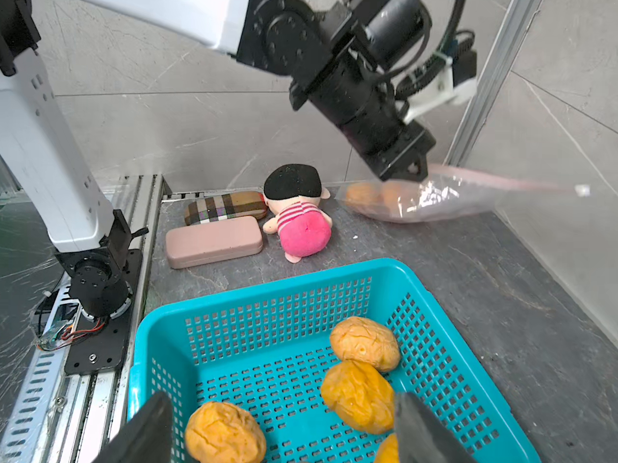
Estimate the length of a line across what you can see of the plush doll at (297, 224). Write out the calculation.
Real size ≈ 17.7 cm
Opposite edges: (297, 164), (297, 261)
Size in pixels = 261 - 164 = 97 px
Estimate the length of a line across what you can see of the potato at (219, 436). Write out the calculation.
Real size ≈ 8.4 cm
Opposite edges: (185, 432), (265, 443)
Size in pixels = sqrt((265 - 185)^2 + (443 - 432)^2) = 81 px
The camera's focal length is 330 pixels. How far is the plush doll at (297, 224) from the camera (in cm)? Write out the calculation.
Distance = focal length * real size / size in pixels = 330 * 17.7 / 97 = 60.2 cm
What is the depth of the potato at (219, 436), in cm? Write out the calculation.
Distance = focal length * real size / size in pixels = 330 * 8.4 / 81 = 34.2 cm
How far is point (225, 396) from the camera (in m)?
0.412
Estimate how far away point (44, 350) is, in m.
0.441
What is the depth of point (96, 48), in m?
0.574
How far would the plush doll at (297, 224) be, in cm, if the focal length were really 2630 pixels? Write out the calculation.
Distance = focal length * real size / size in pixels = 2630 * 17.7 / 97 = 479.9 cm
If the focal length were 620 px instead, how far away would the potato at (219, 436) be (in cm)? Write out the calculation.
Distance = focal length * real size / size in pixels = 620 * 8.4 / 81 = 64.3 cm
